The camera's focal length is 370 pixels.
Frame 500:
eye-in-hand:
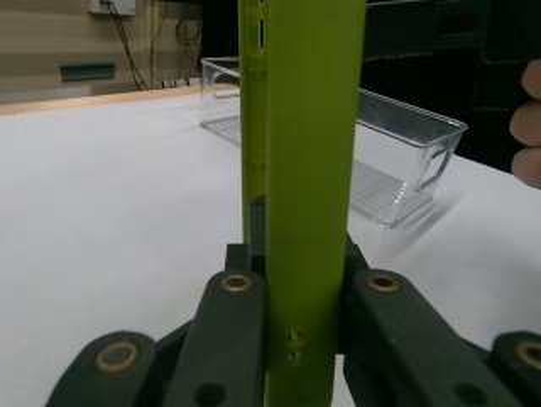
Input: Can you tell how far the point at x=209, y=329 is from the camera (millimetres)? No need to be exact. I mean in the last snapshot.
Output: About 60 millimetres.
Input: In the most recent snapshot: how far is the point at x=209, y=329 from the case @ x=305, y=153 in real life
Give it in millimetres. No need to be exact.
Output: About 35 millimetres.
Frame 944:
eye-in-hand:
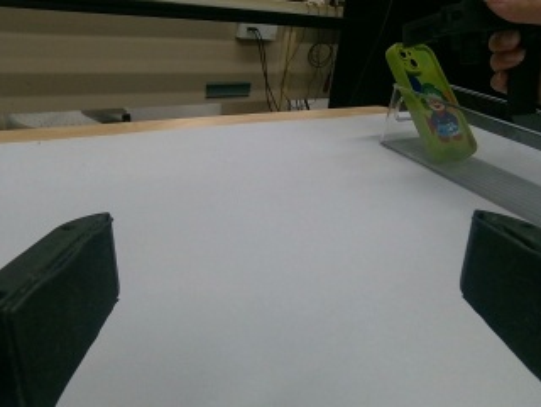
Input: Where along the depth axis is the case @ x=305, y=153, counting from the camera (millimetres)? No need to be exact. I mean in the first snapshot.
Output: About 67 millimetres.
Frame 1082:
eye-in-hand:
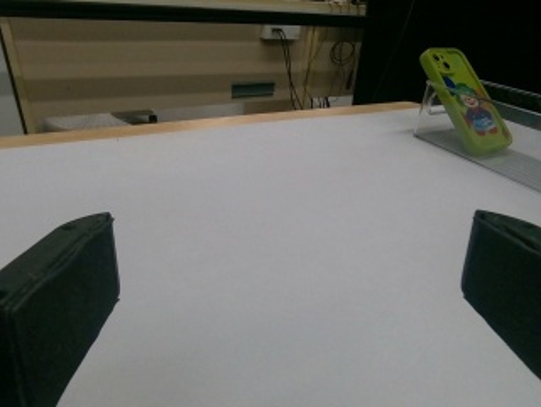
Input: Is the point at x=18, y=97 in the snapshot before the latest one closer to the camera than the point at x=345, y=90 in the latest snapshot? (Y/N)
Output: Y.
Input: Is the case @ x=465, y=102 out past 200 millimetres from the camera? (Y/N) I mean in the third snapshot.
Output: Y.
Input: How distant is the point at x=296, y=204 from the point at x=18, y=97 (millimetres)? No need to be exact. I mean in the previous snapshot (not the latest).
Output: About 1298 millimetres.
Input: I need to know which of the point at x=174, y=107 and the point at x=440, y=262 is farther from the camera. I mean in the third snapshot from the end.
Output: The point at x=174, y=107.
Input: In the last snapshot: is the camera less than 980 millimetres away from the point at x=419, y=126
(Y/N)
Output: Y.
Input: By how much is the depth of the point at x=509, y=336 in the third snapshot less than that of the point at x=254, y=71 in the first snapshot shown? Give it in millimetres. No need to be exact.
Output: 22 millimetres.
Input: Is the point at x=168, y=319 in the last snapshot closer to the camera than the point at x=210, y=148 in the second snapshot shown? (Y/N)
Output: Y.
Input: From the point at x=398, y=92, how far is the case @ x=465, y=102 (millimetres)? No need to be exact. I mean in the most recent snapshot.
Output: About 1109 millimetres.
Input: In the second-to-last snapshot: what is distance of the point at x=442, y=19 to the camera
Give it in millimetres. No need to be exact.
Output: About 347 millimetres.
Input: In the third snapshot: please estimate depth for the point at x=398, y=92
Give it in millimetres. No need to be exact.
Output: About 1471 millimetres.
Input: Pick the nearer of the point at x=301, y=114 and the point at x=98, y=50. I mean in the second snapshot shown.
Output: The point at x=301, y=114.
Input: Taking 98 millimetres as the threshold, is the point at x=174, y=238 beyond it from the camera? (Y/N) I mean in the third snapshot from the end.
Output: Y.
